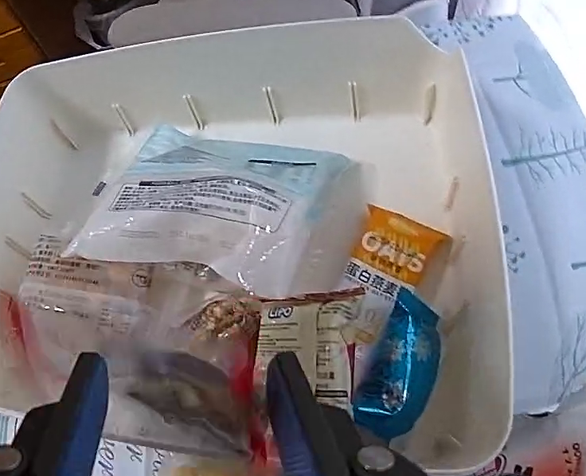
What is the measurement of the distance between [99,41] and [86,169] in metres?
1.124

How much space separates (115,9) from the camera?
1.276 m

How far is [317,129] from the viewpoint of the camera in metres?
0.354

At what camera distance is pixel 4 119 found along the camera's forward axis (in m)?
0.306

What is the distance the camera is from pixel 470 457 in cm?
17.5

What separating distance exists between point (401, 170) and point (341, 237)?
0.262 feet

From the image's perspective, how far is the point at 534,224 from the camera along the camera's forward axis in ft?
0.979

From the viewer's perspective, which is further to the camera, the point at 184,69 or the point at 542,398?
the point at 184,69

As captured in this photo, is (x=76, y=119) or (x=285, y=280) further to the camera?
(x=76, y=119)

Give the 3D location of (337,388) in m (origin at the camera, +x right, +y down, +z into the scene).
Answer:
(0.023, 0.069, 0.220)

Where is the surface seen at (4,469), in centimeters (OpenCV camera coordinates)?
(-4.5, 3.9, 6.3)

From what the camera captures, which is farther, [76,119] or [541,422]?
[76,119]

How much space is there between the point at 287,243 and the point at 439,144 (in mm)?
144

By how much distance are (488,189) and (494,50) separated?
0.716 feet

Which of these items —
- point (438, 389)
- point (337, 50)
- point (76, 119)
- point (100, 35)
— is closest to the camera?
point (438, 389)

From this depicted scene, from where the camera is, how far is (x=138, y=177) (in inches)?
11.41

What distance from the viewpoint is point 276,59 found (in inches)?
12.21

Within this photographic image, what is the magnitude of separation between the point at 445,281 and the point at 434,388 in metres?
0.066

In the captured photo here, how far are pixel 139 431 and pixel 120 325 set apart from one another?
8.2 centimetres

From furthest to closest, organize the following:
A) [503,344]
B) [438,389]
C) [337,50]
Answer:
[337,50] > [438,389] > [503,344]

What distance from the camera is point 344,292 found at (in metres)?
0.244

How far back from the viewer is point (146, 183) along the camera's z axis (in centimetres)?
28.4

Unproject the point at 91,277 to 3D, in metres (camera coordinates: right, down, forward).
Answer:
(-0.121, 0.024, 0.275)
